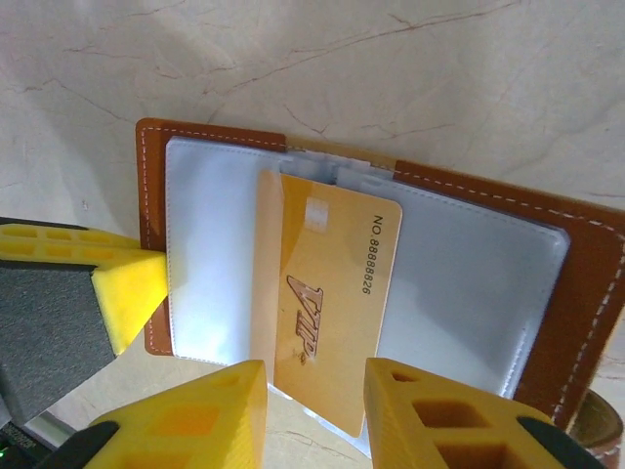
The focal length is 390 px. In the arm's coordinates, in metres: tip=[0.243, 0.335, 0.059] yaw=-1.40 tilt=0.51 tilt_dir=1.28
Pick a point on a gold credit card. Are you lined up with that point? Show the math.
Gold credit card: at (327, 303)
Spot straight below the gripper: (359, 325)
Offset right in the picture ≈ -0.011 m
Offset up in the picture ≈ 0.004 m
Picture right, in the arm's axes = (cos(yaw), sin(yaw)) = (cos(-1.40), sin(-1.40)) = (0.170, -0.985)
Picture up, in the arm's axes = (-sin(yaw), cos(yaw)) = (0.985, 0.170)
Move = offset right × picture right + offset up × picture up = -0.011 × (0.170, -0.985) + 0.004 × (0.985, 0.170) = (0.002, 0.012) m
Goal = tip + move = (0.243, 0.335) + (0.002, 0.012) = (0.245, 0.347) m
Length of the move = √(0.002² + 0.012²) = 0.012 m
Lined up (within 0.02 m)? 0.012 < 0.02, so yes
